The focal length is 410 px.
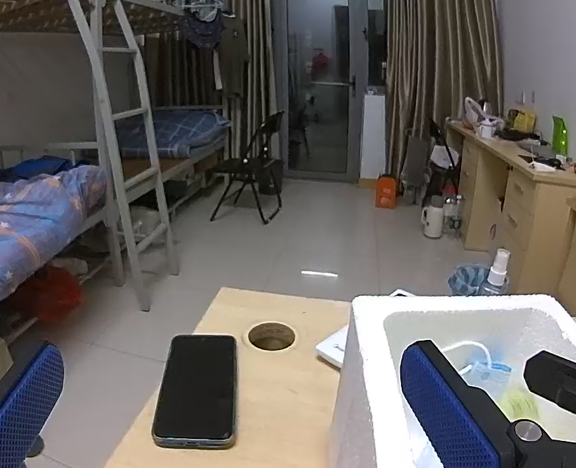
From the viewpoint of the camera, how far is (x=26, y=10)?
1.472 metres

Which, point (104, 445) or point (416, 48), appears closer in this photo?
point (104, 445)

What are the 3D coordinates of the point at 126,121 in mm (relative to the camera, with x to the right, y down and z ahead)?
(-1348, -962, 3156)

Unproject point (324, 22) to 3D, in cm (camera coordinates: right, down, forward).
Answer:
(39.2, -194.5, 341.2)

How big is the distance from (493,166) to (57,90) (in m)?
3.020

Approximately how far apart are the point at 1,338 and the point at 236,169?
212.1 centimetres

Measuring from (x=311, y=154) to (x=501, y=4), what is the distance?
7.822 ft

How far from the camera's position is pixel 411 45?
318.4 cm

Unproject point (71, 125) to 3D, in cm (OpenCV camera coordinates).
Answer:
(-163.6, -83.8, 270.7)

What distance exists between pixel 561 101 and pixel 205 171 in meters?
2.804

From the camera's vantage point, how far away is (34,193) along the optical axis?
47.18 inches

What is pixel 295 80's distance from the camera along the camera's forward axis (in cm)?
364.9

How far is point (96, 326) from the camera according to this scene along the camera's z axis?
164.0 cm

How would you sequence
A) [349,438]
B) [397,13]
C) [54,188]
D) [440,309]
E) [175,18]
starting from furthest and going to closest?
[397,13], [175,18], [54,188], [440,309], [349,438]

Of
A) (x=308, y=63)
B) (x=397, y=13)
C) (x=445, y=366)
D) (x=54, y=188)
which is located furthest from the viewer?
(x=308, y=63)

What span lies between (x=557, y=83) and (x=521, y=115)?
1.353ft

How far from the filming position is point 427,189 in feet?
10.215

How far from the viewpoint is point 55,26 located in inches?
81.53

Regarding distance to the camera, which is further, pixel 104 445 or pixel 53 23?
pixel 53 23

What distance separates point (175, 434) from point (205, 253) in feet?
6.937

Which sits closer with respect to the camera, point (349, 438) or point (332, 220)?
point (349, 438)

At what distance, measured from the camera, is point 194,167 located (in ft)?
10.585

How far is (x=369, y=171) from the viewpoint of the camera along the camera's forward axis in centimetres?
375.3
